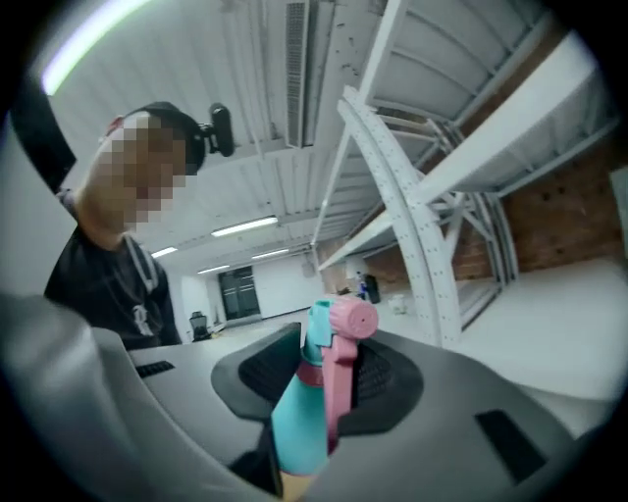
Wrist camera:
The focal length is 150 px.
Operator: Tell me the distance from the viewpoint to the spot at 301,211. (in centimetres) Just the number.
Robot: 334.3
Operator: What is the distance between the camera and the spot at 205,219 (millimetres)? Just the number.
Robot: 2438
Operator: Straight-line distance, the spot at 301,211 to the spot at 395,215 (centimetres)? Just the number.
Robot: 310.8
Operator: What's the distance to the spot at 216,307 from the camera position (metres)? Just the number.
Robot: 4.983
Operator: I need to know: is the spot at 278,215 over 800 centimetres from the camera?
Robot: nope
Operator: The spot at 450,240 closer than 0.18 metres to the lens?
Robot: nope
